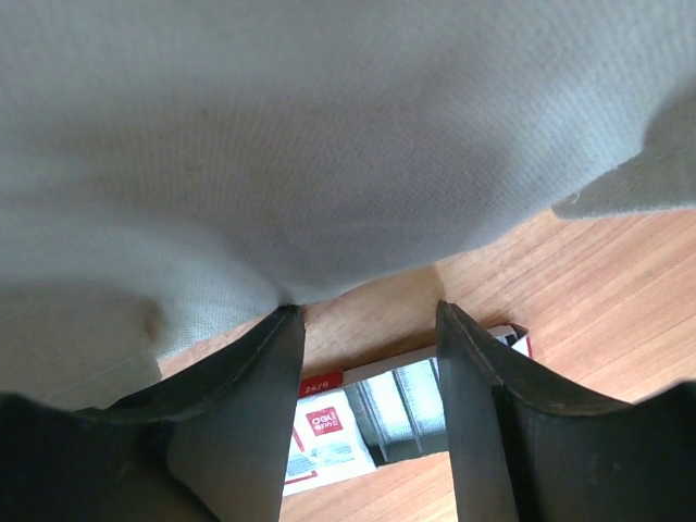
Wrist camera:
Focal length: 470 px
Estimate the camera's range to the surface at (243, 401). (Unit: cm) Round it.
approx. 8 cm

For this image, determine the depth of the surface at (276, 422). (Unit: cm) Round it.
approx. 11 cm

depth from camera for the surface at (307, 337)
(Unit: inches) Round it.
approx. 6 in

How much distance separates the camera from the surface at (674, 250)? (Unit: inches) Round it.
approx. 6 in

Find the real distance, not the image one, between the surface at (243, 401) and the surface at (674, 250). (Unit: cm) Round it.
approx. 14 cm

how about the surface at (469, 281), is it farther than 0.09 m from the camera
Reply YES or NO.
YES

